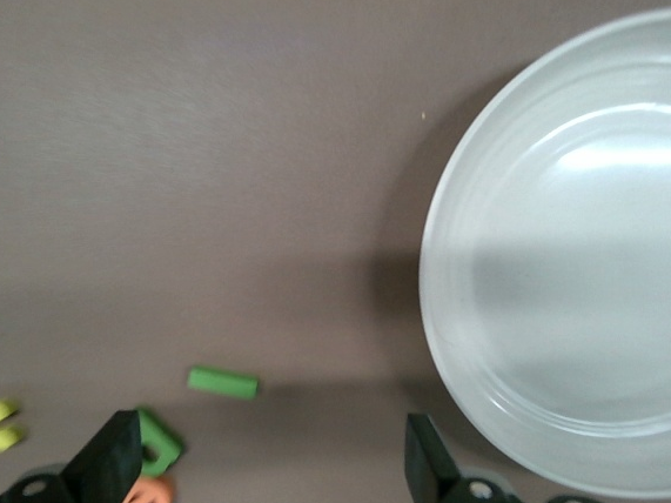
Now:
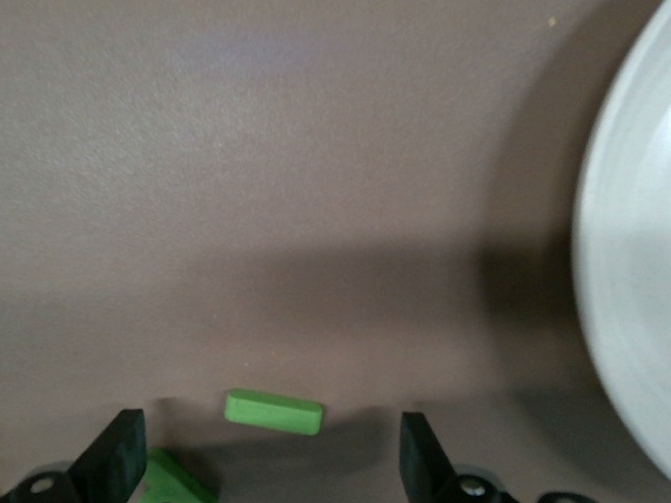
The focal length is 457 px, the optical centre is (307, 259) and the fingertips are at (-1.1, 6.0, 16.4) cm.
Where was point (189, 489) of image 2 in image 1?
[161, 435]
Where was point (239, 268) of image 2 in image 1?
[205, 275]
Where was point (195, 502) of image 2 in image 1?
[164, 445]
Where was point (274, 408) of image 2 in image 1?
[223, 380]
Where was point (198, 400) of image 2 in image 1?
[169, 372]
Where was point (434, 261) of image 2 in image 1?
[339, 277]
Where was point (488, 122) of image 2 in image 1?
[379, 183]
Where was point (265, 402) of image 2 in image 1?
[217, 375]
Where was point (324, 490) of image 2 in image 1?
[258, 439]
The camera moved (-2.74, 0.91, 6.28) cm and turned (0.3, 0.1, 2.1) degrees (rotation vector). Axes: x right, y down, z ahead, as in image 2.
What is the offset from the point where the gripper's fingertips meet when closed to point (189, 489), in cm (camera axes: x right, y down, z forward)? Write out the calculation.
Same point in image 1: (161, 435)
Lens distortion: small
Corrected for the turn = (161, 435) rotated by (-0.3, -0.1, -2.1) degrees = (166, 443)
Parallax in y = 443 - 489 = -46 px
Pixels from centre = 443 - 259 = 184 px
Depth = (focal length * move down - pixels from centre * move ahead) / parallax = (457 * 0.91 - 184 * 6.28) / (-46) = (415.87 - 1155.52) / (-46) = -739.65 / (-46) = 16.1 cm
Right of the camera = (x - centre x) * depth / focal length = (189 - 307) * 16.1 / 457 = -4.2 cm
Down from the camera = (y - centre y) * depth / focal length = (489 - 259) * 16.1 / 457 = 8.1 cm
From the fingertips = (right, down, depth) - fingertips = (-4.2, 8.1, 16.1) - (-1.1, 6.0, 16.4) = (-3.1, 2.1, -0.3) cm
Between the fingers? no
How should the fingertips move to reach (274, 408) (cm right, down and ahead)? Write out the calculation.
Same point in image 1: (223, 380)
Lens distortion: small
Corrected for the turn = (223, 380) rotated by (-0.3, -0.1, -2.1) degrees = (227, 386)
Parallax in x = 227 - 274 = -47 px
Pixels from centre = 227 - 307 = -80 px
Depth = (focal length * move right - pixels from centre * move ahead) / parallax = (457 * (-2.74) - (-80) * 6.28) / (-47) = (-1252.18 - (-502.4)) / (-47) = -749.78 / (-47) = 16.0 cm
Right of the camera = (x - centre x) * depth / focal length = (274 - 307) * 16.0 / 457 = -1.2 cm
Down from the camera = (y - centre y) * depth / focal length = (408 - 259) * 16.0 / 457 = 5.2 cm
From the fingertips = (right, down, depth) - fingertips = (-1.2, 5.2, 16.0) - (-1.1, 6.0, 16.4) = (-0.1, -0.8, -0.4) cm
Between the fingers? yes
